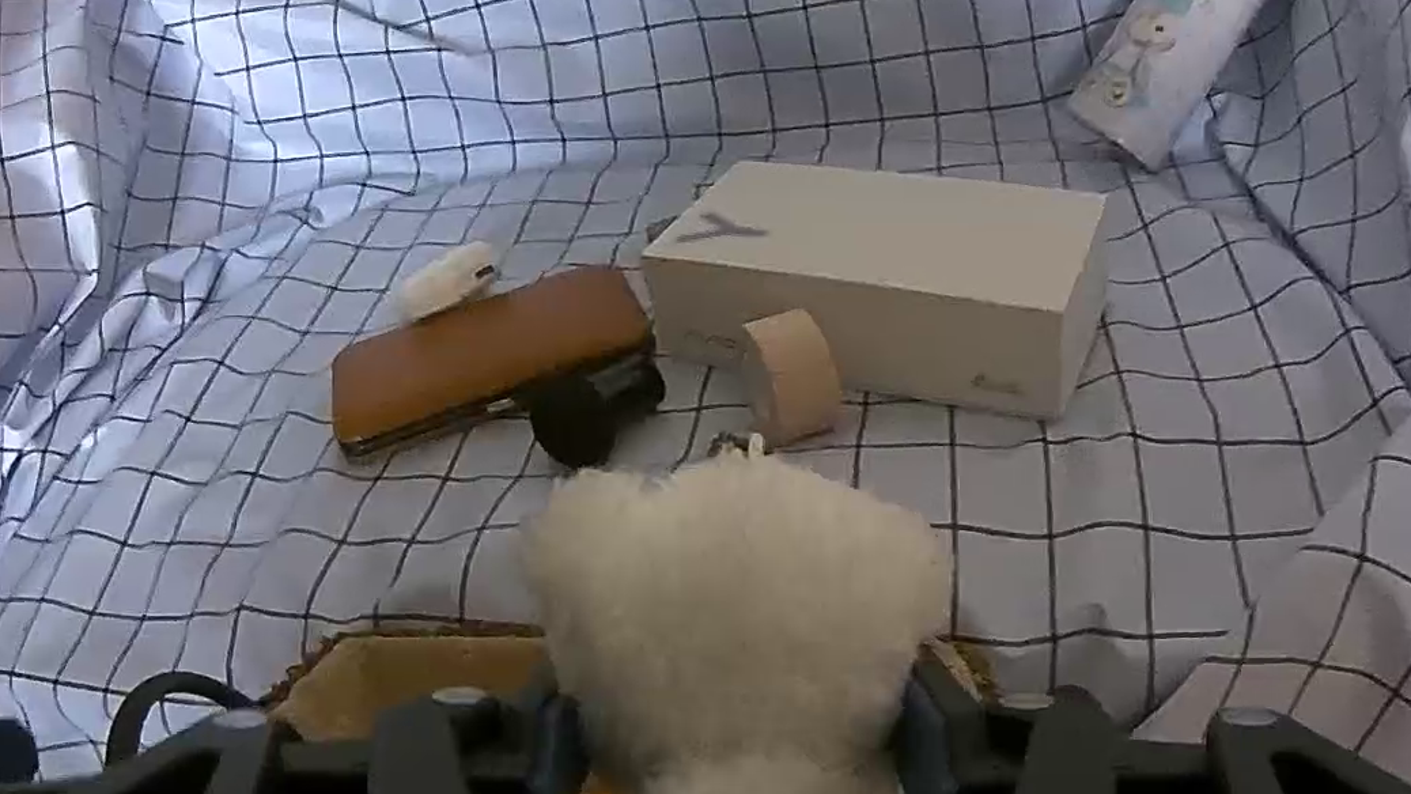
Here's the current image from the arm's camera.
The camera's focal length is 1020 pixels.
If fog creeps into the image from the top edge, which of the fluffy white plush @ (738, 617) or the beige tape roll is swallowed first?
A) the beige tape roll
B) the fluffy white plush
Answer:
A) the beige tape roll
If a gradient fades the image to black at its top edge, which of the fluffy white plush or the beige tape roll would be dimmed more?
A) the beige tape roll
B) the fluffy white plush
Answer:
A) the beige tape roll
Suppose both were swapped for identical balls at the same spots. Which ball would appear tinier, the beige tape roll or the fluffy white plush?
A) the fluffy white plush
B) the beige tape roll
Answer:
B) the beige tape roll
